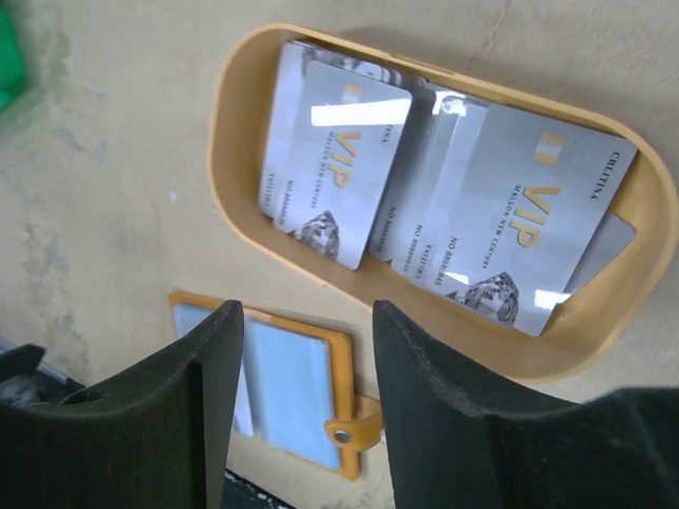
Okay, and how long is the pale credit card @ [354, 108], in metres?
about 0.08 metres

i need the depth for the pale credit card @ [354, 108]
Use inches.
about 8 inches

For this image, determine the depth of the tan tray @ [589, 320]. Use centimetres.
about 18 centimetres

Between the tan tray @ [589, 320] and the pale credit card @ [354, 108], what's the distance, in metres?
about 0.13 metres

